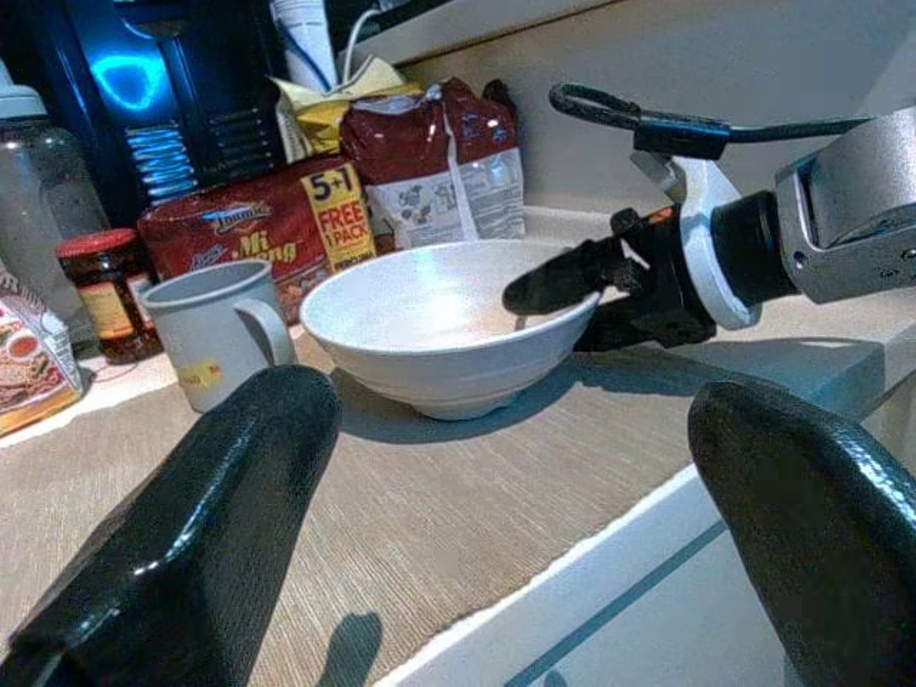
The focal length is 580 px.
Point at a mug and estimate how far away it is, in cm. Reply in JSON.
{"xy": [218, 321], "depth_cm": 32.6}
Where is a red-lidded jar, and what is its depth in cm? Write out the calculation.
Pixel: (106, 264)
Edge pixels: (92, 233), (149, 355)
Apparent size = sqrt((149 - 92)^2 + (355 - 233)^2) = 135 px
Physical size: about 10.6 cm
Depth = focal length * physical size / apparent size = 580 * 10.6 / 135 = 45.5 cm
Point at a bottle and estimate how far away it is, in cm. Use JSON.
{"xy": [49, 201], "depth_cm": 47.4}
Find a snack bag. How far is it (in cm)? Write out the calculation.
Pixel: (437, 161)
Edge pixels: (360, 176), (518, 153)
Apparent size = sqrt((518 - 360)^2 + (176 - 153)^2) = 160 px
Physical size: about 15.0 cm
Depth = focal length * physical size / apparent size = 580 * 15.0 / 160 = 54.4 cm
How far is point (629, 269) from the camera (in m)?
0.25
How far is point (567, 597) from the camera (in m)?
0.21
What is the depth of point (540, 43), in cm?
49.2
